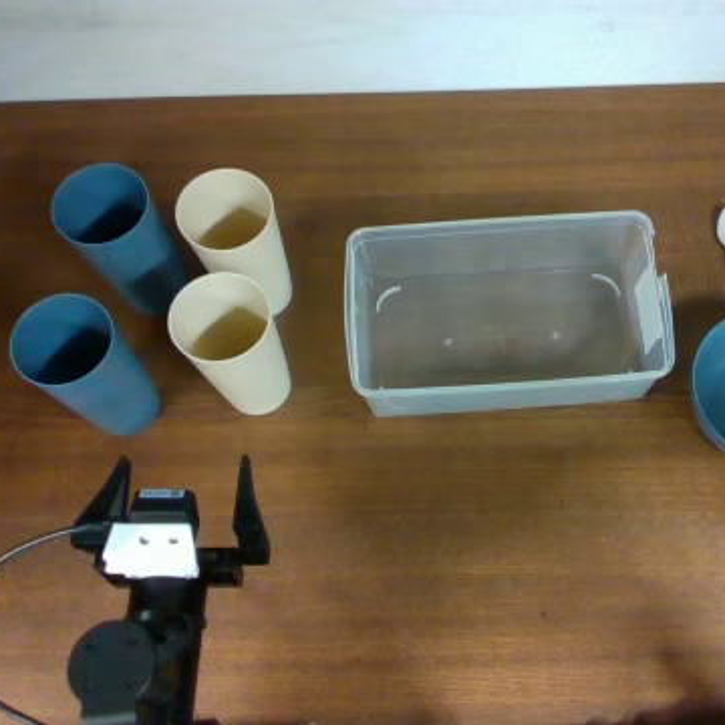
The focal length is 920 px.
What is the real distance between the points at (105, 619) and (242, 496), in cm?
15.1
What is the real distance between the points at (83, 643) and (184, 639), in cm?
9.2
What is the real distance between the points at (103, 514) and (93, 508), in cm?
0.9
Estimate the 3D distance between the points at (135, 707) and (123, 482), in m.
0.226
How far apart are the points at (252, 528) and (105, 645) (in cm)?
14.1
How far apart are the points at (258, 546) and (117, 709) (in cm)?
17.2
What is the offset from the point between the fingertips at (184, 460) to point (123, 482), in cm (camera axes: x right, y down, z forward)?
-4.8, 1.7, -0.7
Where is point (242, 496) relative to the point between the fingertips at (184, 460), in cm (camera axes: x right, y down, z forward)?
5.7, 2.5, -3.7
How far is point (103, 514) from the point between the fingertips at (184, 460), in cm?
7.9
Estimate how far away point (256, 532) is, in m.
0.712
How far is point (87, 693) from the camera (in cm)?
58.3
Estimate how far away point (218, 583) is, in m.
0.736
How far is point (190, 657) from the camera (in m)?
0.676
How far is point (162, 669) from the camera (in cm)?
60.7
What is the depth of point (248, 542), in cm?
72.1
